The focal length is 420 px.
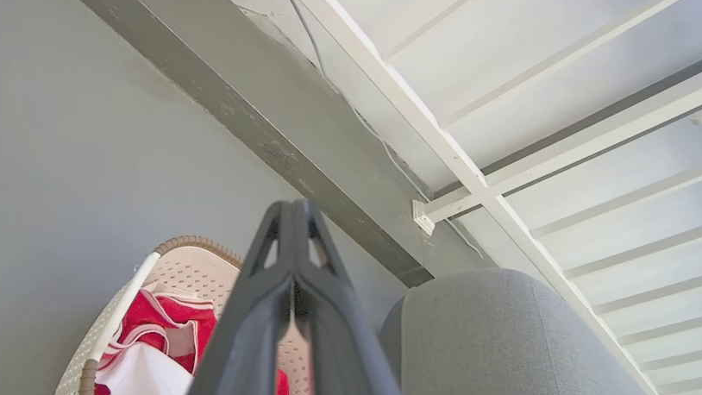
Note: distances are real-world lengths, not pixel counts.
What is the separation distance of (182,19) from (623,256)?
1173 millimetres

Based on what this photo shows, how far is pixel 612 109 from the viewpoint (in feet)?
3.407

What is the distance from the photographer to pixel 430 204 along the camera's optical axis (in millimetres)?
1105

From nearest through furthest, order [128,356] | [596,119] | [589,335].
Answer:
[128,356] < [589,335] < [596,119]

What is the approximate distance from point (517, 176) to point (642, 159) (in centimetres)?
31.7

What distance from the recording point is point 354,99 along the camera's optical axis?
108.6cm

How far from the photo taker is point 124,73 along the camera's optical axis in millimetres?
621

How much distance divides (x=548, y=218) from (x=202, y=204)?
972 millimetres

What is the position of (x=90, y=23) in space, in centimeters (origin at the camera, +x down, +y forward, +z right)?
(-28.2, 60.4, -41.6)

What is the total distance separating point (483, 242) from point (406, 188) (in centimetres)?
40.6

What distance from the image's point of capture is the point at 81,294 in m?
0.434

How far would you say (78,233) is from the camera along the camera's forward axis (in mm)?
461

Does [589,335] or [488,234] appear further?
[488,234]

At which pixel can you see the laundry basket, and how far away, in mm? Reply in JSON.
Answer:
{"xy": [173, 273], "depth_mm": 468}

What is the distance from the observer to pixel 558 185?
3.926 feet

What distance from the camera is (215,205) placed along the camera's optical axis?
66.2 centimetres

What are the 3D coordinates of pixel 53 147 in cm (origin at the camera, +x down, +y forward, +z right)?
(-6.5, 47.6, -37.7)

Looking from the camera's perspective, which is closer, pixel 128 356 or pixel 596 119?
pixel 128 356
